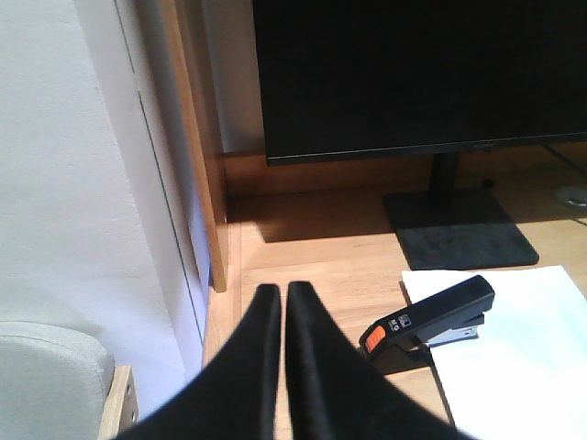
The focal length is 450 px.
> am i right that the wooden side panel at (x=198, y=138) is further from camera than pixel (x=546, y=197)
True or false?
False
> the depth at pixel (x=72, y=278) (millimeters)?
550
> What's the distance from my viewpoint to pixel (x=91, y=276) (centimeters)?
55
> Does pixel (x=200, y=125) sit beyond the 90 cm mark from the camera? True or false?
False
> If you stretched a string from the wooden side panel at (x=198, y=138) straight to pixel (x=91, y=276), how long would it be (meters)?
0.23
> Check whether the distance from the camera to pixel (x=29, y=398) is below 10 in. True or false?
False
